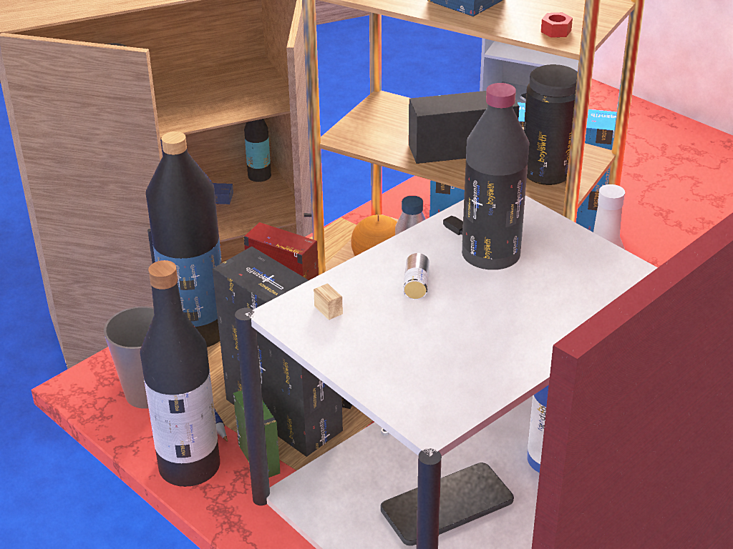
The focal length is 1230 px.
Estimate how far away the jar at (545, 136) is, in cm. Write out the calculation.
Actual span ≈ 15.2 cm
Edge pixels: (541, 183), (553, 65)
Apparent span = √((553 - 541)² + (183 - 65)²) = 119 px
Depth = focal length · actual span / apparent span = 1230 · 15.2 / 119 = 157.1 cm
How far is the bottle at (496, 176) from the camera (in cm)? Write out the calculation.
Actual span ≈ 6.4 cm
Edge pixels: (465, 174), (526, 178)
Apparent span = √((526 - 465)² + (178 - 174)²) = 61 px
Depth = focal length · actual span / apparent span = 1230 · 6.4 / 61 = 129.0 cm
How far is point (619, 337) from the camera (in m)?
0.83
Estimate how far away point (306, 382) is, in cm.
145.1
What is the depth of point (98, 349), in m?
2.88
